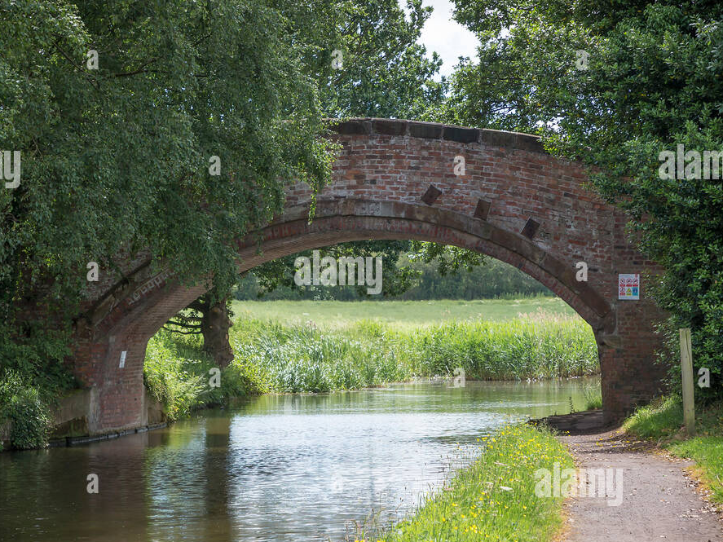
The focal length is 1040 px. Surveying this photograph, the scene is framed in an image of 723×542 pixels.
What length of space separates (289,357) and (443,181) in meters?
13.7

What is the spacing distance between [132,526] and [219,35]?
234 inches

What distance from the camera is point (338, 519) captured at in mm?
10107

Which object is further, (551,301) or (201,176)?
(551,301)

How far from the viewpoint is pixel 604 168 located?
49.1 ft

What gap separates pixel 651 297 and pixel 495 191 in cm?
312

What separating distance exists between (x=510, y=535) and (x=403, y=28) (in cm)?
3183

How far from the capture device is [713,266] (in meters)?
13.1

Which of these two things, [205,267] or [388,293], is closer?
[205,267]

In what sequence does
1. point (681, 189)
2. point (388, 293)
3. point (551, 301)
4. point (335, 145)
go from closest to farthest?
point (681, 189) → point (335, 145) → point (388, 293) → point (551, 301)

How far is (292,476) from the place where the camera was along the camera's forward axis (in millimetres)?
13492

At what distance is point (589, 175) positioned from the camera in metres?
14.8

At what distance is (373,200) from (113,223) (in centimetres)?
682

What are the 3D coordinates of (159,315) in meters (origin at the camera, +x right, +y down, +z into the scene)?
(-3.85, 0.85, 19.67)

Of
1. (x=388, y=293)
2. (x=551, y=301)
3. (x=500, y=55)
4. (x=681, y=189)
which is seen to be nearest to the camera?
(x=681, y=189)

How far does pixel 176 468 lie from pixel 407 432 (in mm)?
5255

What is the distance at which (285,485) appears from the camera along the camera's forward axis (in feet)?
41.6

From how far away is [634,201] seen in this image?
13.9m

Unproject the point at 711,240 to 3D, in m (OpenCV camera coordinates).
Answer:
(4.40, -0.38, 13.19)

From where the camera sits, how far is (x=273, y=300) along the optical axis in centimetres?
7217

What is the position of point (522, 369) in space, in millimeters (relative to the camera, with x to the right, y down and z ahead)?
(4937, 3037, 31964)

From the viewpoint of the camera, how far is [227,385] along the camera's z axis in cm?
2671

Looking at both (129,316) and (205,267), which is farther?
(129,316)
